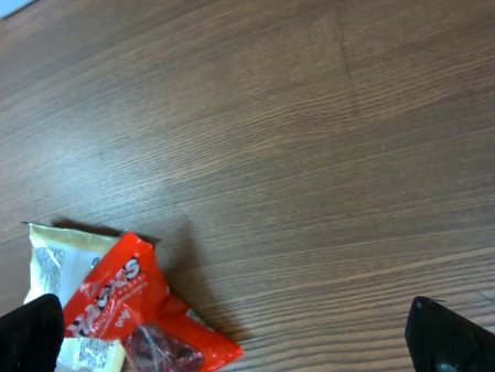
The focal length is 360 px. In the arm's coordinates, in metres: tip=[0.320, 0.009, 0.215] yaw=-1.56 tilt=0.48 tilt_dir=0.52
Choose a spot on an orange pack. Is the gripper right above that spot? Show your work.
Orange pack: at (124, 308)
Going straight down, the gripper lands at: (299, 219)
Gap right in the picture ≈ -0.141 m
Gap up in the picture ≈ -0.074 m
Picture right, in the arm's axes = (cos(yaw), sin(yaw)) = (cos(-1.56), sin(-1.56)) = (0.011, -1.000)
Picture up, in the arm's axes = (-sin(yaw), cos(yaw)) = (1.000, 0.011)
Move = gap right × picture right + gap up × picture up = -0.141 × (0.011, -1.000) + (-0.074) × (1.000, 0.011) = (-0.076, 0.140) m
Target = tip + move = (0.320, 0.009) + (-0.076, 0.140) = (0.244, 0.149) m
Length of the move = √((-0.076)² + 0.140²) = 0.159 m
Lined up (within 0.02 m)? 0.159 ≥ 0.02, so no
